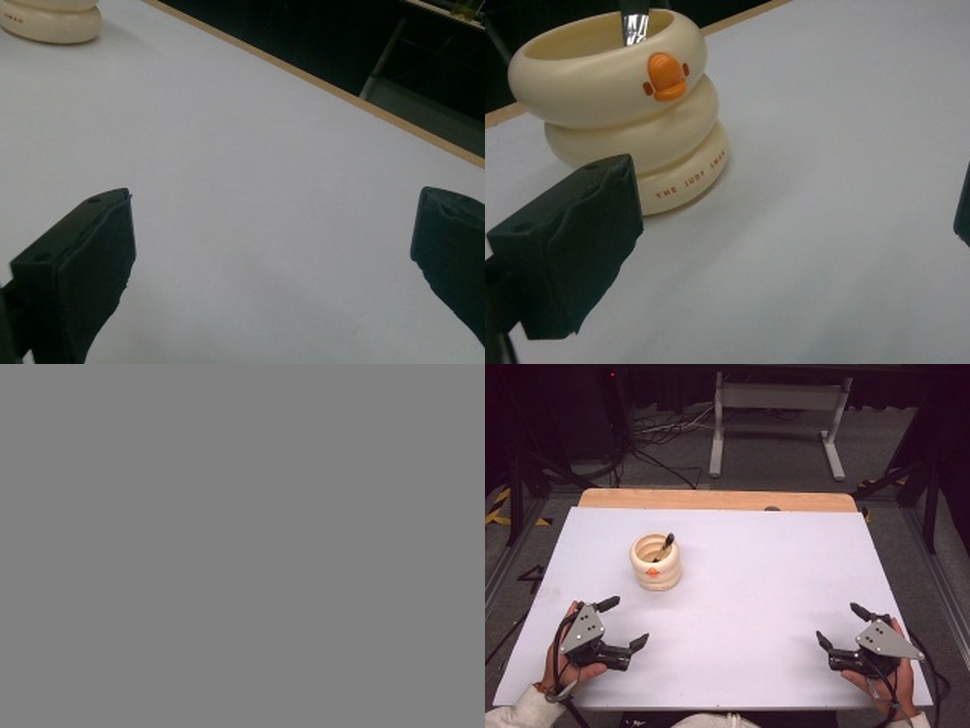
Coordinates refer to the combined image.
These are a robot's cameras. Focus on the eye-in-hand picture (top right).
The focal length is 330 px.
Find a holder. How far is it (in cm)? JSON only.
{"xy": [623, 114], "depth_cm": 15.6}
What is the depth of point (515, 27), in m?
1.346
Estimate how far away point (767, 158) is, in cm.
23.9
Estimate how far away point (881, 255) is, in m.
0.168
